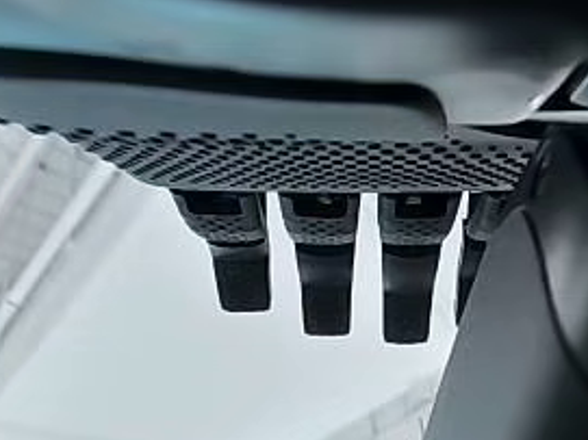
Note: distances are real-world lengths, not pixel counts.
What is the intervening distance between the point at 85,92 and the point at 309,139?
23 mm

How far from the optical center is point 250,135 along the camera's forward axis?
0.248ft

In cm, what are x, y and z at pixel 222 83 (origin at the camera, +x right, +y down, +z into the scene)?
(-0.6, -1.2, 6.4)

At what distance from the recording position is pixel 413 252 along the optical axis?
6.34 inches

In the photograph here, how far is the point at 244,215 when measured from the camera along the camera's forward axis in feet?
0.456

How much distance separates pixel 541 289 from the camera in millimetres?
58

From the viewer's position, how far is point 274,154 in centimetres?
8.5

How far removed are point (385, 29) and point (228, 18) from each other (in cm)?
1.2

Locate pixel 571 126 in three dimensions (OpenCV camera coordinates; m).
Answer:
(0.026, -0.009, 0.061)

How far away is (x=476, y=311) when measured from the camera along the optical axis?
70 millimetres

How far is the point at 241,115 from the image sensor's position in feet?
0.228

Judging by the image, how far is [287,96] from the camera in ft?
0.211

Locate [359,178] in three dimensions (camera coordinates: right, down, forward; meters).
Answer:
(0.010, -0.006, 0.097)

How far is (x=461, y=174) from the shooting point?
90 mm
